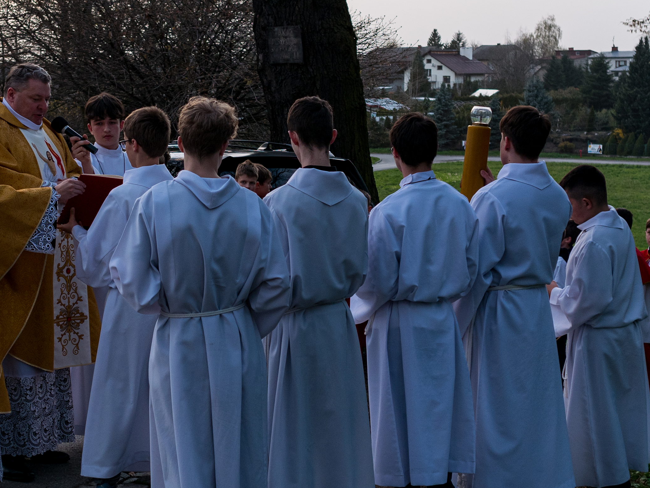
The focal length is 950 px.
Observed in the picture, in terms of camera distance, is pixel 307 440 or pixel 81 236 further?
pixel 81 236

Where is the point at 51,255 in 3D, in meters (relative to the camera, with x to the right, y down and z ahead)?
(-1.69, 0.07, 5.81)

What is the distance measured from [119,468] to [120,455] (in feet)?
0.24

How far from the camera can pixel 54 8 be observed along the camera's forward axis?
18.4 metres

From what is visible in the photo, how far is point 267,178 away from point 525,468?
239 centimetres

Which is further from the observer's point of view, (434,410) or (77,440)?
(77,440)

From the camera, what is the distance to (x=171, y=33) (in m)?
14.5

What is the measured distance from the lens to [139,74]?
14753mm

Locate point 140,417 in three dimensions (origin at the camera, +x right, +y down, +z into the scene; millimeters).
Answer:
(-1039, 981, 5303)

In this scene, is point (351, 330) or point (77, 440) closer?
point (351, 330)

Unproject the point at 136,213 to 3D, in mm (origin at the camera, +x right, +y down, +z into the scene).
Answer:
(-783, -124, 3913)

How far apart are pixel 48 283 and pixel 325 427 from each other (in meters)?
2.33

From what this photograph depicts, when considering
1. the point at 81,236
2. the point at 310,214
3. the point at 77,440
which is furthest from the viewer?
the point at 77,440

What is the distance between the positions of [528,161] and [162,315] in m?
2.12

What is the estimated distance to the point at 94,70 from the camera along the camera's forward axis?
1515 centimetres

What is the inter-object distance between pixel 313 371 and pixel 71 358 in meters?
2.13

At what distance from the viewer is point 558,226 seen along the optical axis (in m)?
4.95

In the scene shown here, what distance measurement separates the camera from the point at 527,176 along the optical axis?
4898mm

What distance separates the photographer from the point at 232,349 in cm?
398

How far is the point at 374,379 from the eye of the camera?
4769mm

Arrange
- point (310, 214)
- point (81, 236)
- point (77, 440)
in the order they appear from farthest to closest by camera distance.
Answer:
point (77, 440), point (81, 236), point (310, 214)

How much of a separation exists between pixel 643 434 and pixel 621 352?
52 cm

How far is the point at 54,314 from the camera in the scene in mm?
5766
